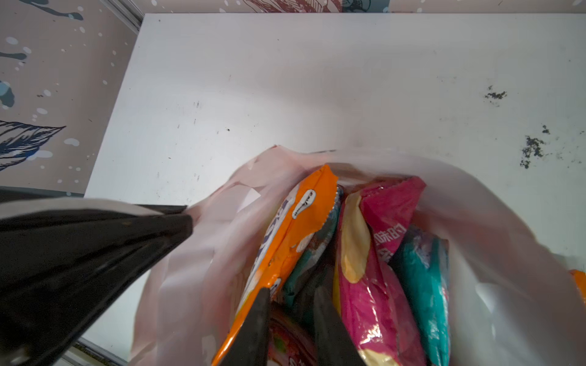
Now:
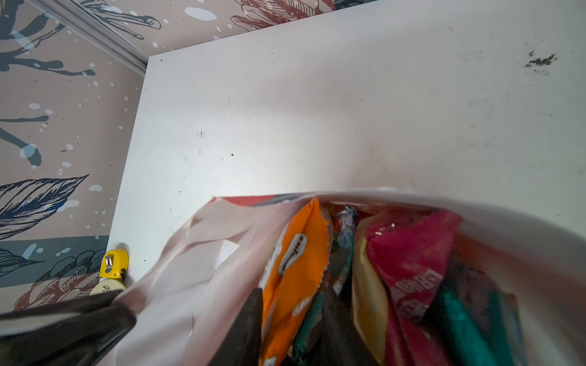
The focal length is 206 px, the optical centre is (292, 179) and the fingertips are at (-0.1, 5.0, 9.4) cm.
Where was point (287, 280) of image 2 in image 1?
[297, 222]
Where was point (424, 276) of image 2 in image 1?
[394, 228]
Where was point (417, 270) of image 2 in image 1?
[391, 223]
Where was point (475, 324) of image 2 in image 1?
[422, 263]
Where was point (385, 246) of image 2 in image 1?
[373, 203]
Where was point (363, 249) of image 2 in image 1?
[358, 203]
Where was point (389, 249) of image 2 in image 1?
[375, 205]
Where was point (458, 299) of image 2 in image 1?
[413, 249]
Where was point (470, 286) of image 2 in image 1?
[421, 241]
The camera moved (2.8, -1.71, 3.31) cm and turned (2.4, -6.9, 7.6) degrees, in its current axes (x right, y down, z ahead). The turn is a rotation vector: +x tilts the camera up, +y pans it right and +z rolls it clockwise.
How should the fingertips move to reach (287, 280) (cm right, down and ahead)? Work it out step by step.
Match in image 1: (297, 222)
Lens distortion: small
Without the rotation = (297, 222) rotated by (-2.4, 6.9, -7.6) degrees = (329, 229)
Disparity in y = 229 - 280 = -51 px
Pixels from centre = 229 - 179 = 50 px
Depth = (focal length * move down - pixels from centre * move ahead) / disparity = (206 * (-1.71) - 50 * 3.31) / (-51) = (-352.26 - 165.5) / (-51) = -517.76 / (-51) = 10.2 cm
Right of the camera ~ -0.2 cm
Down from the camera ~ 4.7 cm
Offset = (right, down, depth) - fingertips = (-0.2, 4.7, 10.2) - (-0.1, 5.0, 9.4) = (-0.1, -0.3, 0.8) cm
Between the fingers? maybe
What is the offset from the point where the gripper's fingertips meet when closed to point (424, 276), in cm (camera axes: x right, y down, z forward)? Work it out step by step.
Match in image 1: (394, 228)
Lens distortion: small
Without the rotation = (394, 228) rotated by (-2.4, 6.9, -7.6) degrees = (435, 224)
Disparity in y = 224 - 276 = -52 px
Pixels from centre = 224 - 179 = 45 px
Depth = (focal length * move down - pixels from centre * move ahead) / disparity = (206 * (-1.71) - 45 * 3.31) / (-52) = (-352.26 - 148.95) / (-52) = -501.21 / (-52) = 9.6 cm
Right of the camera ~ 6.2 cm
Down from the camera ~ 4.2 cm
Offset = (right, down, depth) - fingertips = (6.2, 4.2, 9.6) - (-0.1, 5.0, 9.4) = (6.3, -0.8, 0.2) cm
Between the fingers? no
